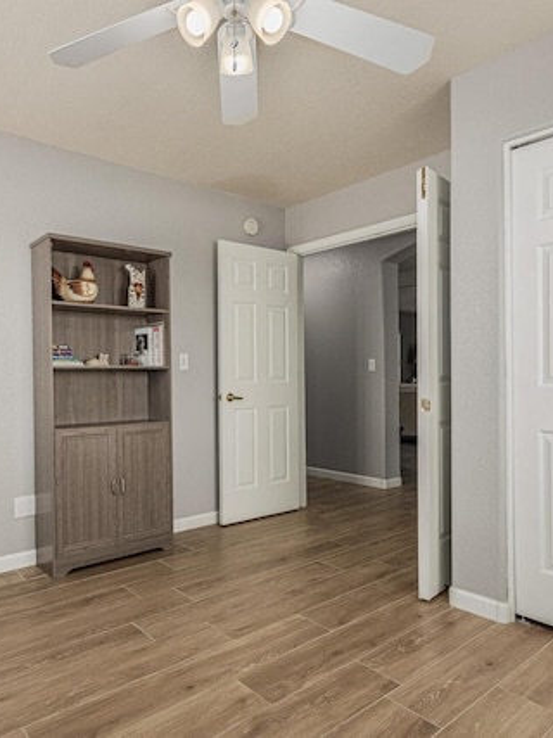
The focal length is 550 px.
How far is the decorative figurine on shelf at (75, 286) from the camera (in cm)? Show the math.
Endpoints: (51, 282), (97, 282)
Actual size ≈ 27.6 cm
Size in pixels = 97 − 51 = 46 px
Distance from the camera = focal length × actual size ÷ size in pixels = 550 × 27.6 ÷ 46 = 330.0 cm
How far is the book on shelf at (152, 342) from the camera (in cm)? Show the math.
Endpoints: (150, 323), (150, 366)
Actual size ≈ 28.2 cm
Size in pixels = 366 − 323 = 43 px
Distance from the camera = focal length × actual size ÷ size in pixels = 550 × 28.2 ÷ 43 = 360.7 cm
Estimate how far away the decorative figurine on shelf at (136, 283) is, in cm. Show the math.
Endpoints: (134, 264), (138, 308)
Actual size ≈ 29.1 cm
Size in pixels = √((138 − 134)² + (308 − 264)²) = 44 px
Distance from the camera = focal length × actual size ÷ size in pixels = 550 × 29.1 ÷ 44 = 363.8 cm
